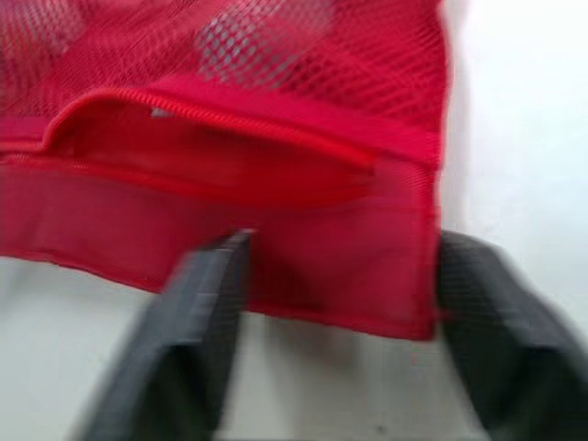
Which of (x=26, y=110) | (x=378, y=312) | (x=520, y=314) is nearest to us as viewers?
(x=520, y=314)

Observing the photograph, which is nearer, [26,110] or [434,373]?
[434,373]

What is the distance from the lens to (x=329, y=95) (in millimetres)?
107

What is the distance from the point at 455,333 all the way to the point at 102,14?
0.18 metres

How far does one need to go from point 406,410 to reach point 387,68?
9.8 cm

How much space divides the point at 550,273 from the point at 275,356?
73 millimetres

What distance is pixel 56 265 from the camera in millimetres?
122

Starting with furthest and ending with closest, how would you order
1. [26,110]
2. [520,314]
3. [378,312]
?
1. [26,110]
2. [378,312]
3. [520,314]

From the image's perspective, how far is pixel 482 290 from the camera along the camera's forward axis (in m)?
0.07

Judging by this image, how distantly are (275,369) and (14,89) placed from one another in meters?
0.16

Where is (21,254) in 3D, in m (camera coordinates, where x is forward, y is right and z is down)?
(0.124, -0.097, 0.012)

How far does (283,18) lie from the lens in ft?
0.40

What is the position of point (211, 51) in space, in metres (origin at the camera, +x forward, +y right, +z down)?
(0.119, -0.028, -0.057)

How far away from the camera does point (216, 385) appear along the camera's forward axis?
0.218ft

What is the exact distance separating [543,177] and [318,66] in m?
0.07

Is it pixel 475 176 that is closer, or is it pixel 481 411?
pixel 481 411

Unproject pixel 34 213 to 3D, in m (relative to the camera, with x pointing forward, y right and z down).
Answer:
(0.124, -0.091, -0.003)

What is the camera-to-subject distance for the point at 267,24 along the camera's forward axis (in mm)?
119

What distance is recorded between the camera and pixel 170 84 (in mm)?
106

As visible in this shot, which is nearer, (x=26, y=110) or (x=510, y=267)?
(x=510, y=267)

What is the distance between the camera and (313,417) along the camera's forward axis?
0.09 metres

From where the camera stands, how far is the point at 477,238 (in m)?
0.10

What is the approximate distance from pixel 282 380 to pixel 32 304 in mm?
92
